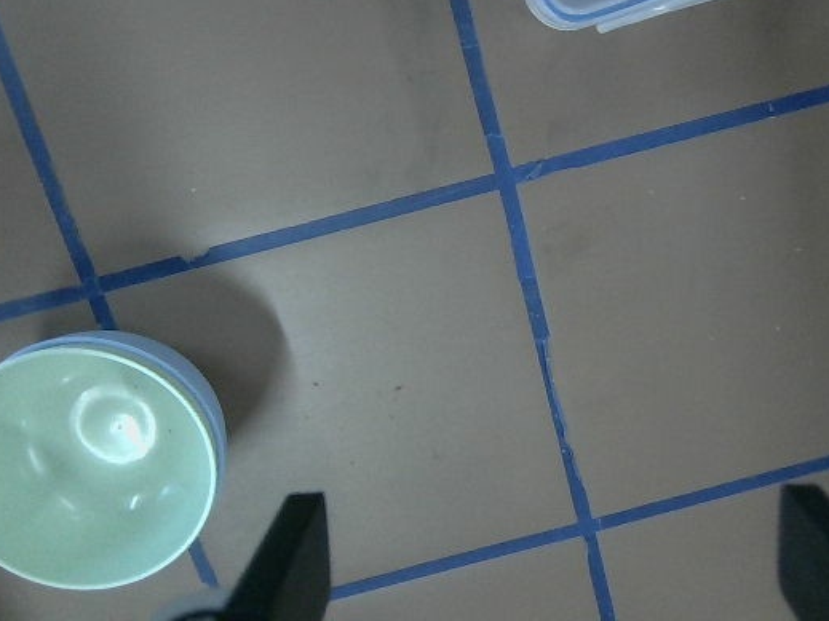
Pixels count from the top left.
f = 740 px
The distance separating the green bowl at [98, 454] from the fingertips is 377 mm.
